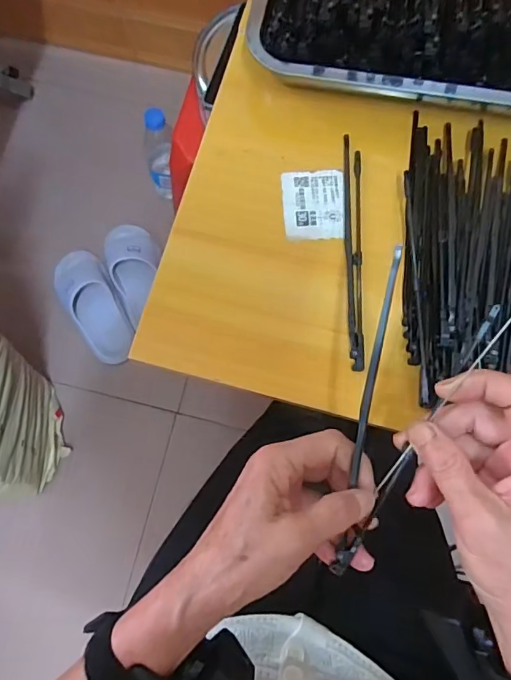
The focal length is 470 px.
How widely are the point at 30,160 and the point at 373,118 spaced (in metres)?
0.900

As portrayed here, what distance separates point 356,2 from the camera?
33.5 centimetres

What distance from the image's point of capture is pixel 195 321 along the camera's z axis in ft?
1.114

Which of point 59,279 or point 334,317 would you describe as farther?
point 59,279

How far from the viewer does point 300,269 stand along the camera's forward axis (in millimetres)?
354

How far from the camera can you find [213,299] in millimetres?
345

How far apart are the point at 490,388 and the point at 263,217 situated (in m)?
0.208

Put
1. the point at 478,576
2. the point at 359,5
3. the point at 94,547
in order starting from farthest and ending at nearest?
the point at 94,547
the point at 359,5
the point at 478,576

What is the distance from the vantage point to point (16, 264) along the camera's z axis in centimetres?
105.8

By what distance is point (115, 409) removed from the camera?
832mm

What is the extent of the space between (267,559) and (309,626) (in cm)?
18.4

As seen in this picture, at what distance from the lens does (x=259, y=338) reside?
34.3cm

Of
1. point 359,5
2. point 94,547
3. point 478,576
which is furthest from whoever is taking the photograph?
point 94,547

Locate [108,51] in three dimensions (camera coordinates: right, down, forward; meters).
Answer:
(-0.294, -0.580, 0.935)

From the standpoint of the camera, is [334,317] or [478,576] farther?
[334,317]

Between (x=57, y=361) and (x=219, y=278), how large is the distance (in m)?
0.597

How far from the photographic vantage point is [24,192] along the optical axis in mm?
1036

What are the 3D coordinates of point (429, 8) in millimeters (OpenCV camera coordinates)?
(123, -235, 332)

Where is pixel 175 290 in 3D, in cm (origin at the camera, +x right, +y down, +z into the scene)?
(-5.9, -3.7, 34.4)

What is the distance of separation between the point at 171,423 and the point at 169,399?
42 mm

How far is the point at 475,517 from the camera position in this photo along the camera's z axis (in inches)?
8.74

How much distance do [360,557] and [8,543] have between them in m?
0.905

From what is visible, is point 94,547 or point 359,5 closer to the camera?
point 359,5
